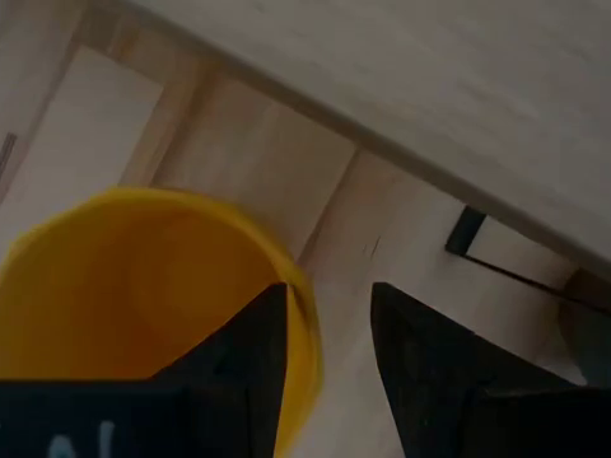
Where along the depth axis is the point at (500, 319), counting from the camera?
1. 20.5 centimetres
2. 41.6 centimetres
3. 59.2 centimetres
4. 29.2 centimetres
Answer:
1
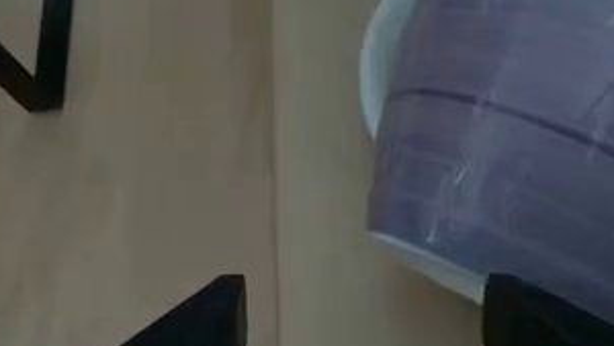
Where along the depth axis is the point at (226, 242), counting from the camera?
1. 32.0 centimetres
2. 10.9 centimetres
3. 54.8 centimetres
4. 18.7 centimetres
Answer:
4
